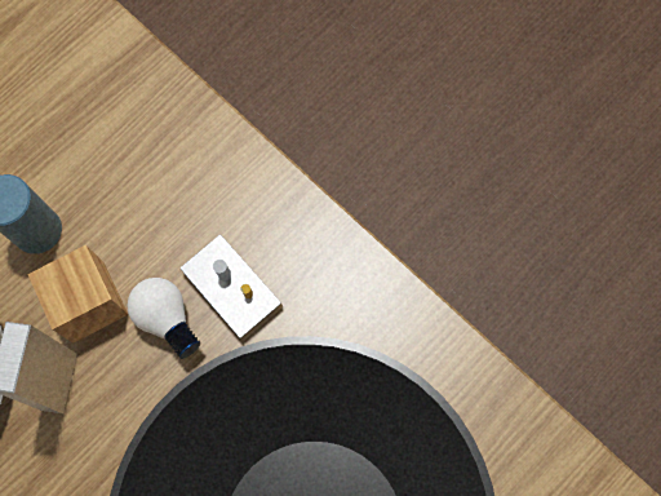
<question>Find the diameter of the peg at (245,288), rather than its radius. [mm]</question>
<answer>7 millimetres</answer>
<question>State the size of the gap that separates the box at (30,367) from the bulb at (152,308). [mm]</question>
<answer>43 millimetres</answer>
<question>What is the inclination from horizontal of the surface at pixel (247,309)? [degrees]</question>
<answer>0°</answer>
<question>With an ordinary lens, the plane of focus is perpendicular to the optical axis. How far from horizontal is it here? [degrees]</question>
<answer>18°</answer>
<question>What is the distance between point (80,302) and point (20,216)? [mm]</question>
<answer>65 millimetres</answer>
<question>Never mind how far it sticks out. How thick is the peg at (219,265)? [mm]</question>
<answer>9 millimetres</answer>
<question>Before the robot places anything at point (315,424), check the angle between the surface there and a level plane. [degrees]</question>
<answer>57°</answer>
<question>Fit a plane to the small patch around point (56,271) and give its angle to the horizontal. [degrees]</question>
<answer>0°</answer>
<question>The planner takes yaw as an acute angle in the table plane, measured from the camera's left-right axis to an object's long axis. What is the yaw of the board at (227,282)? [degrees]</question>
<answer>49°</answer>
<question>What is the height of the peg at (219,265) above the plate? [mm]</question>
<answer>19 millimetres</answer>
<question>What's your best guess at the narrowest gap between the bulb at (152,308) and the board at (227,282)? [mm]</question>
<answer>10 millimetres</answer>
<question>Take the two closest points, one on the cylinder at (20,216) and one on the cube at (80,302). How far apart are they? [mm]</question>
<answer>26 millimetres</answer>
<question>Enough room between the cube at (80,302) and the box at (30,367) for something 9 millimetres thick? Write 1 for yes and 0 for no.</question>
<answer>0</answer>
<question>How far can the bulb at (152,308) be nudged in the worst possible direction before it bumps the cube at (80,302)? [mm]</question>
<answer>5 millimetres</answer>
